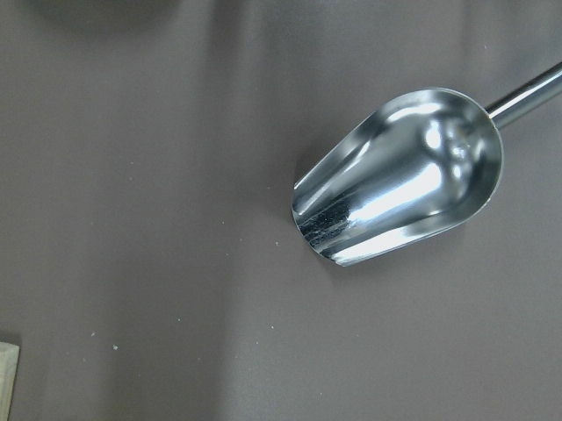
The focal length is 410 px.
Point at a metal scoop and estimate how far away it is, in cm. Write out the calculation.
Position in the image: (395, 174)
Edge pixels: (410, 93), (458, 224)
Apparent size = √((458 − 410)² + (224 − 93)²) = 140 px
Physical size ≈ 9.5 cm
Depth = focal length × physical size ÷ apparent size = 410 × 9.5 ÷ 140 = 27.8 cm
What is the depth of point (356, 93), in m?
0.313
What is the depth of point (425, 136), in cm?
28.6
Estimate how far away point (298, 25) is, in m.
0.315
